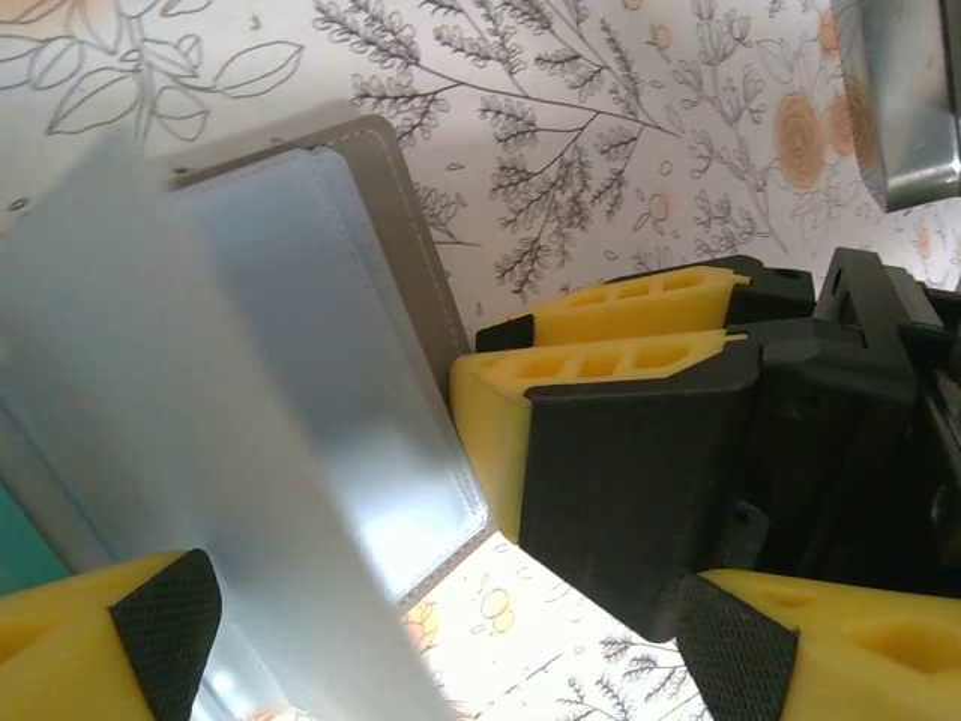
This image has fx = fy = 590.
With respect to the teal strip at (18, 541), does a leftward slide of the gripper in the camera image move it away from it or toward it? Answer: toward it
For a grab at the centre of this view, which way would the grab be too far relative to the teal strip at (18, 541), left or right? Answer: right
